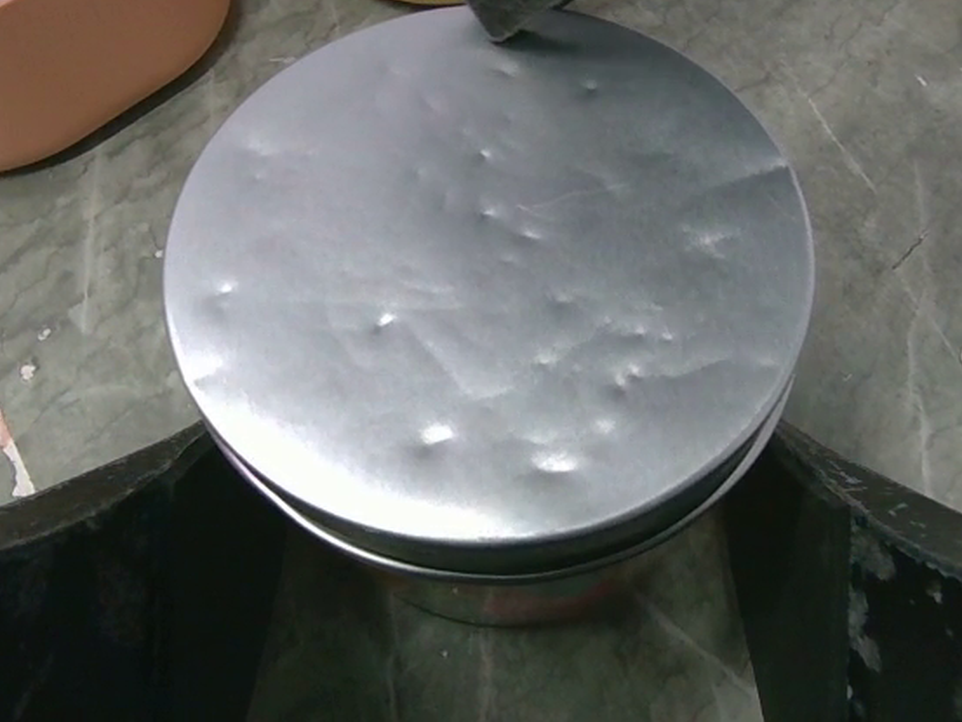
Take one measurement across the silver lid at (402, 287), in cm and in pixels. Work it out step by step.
Physical span ~ 7.9 cm
Opposite edges: (165, 279), (810, 302)
Span in the image = sqrt((810 - 165)**2 + (302 - 279)**2) = 645 px
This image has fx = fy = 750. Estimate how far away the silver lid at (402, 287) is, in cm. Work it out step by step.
Distance = focal length * physical span / span in the image = 750 * 7.9 / 645 = 9.2 cm
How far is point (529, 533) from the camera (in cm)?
7.8
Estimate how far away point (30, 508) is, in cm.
8.3
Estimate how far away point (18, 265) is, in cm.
16.8
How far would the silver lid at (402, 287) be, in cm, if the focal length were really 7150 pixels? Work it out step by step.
Distance = focal length * physical span / span in the image = 7150 * 7.9 / 645 = 87.6 cm
